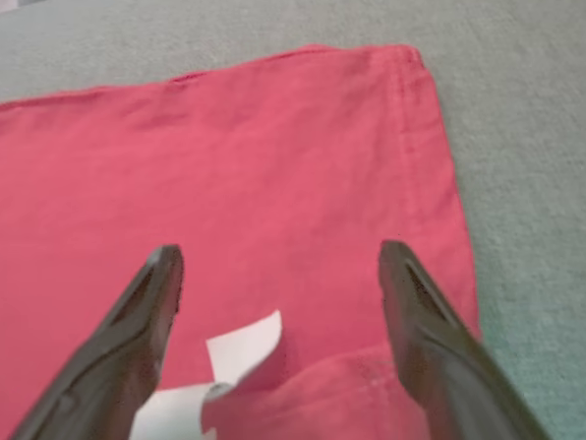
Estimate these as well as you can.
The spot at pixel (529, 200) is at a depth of 15.9 centimeters.
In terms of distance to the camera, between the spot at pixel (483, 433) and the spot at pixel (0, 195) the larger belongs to the spot at pixel (0, 195).
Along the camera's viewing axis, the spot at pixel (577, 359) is 12.9 centimeters out.
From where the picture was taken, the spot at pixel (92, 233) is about 17.7 centimeters away.
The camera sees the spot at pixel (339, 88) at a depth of 19.2 centimeters.
